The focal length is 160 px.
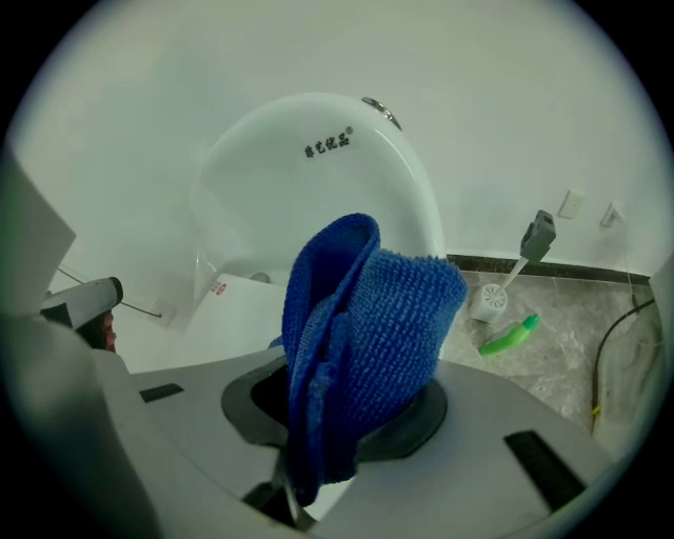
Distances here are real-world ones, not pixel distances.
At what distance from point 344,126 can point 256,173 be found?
4.46 inches

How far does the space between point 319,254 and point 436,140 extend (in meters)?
0.422

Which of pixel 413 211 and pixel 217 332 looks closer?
pixel 413 211

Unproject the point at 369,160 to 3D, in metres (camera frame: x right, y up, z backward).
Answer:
(0.024, 0.079, -0.104)

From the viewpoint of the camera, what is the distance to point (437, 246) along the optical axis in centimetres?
9.6

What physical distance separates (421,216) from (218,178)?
248 mm

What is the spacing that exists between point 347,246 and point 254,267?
235mm

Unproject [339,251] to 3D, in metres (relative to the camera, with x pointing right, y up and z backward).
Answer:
(0.001, 0.008, -0.077)

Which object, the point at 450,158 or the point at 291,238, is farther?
the point at 450,158

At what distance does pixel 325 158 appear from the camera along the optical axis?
119 mm

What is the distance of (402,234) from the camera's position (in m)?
0.115

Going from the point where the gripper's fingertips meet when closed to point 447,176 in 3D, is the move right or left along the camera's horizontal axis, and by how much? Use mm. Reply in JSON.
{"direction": "right", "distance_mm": 281}

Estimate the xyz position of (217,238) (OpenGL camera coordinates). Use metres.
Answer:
(-0.216, 0.051, -0.246)

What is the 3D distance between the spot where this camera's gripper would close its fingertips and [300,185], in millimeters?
143

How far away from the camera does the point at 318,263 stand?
3.08 inches

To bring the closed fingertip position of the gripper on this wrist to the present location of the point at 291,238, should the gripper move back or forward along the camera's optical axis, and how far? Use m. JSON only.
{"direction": "forward", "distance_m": 0.090}

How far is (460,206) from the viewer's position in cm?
35.0

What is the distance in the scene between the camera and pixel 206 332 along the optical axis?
0.203m

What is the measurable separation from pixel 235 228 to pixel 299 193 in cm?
14.4

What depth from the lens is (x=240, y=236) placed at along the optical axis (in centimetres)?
23.1

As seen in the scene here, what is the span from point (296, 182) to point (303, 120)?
0.058 meters

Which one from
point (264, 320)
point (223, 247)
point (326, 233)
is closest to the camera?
point (326, 233)

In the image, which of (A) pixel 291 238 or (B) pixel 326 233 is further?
(A) pixel 291 238

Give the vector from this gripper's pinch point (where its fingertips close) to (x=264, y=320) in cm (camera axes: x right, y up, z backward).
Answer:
(-8.0, -1.1, -6.9)

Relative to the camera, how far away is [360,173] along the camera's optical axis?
0.113 metres

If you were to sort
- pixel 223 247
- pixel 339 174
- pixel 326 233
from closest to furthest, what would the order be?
1. pixel 326 233
2. pixel 339 174
3. pixel 223 247

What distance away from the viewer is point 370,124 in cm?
9.0
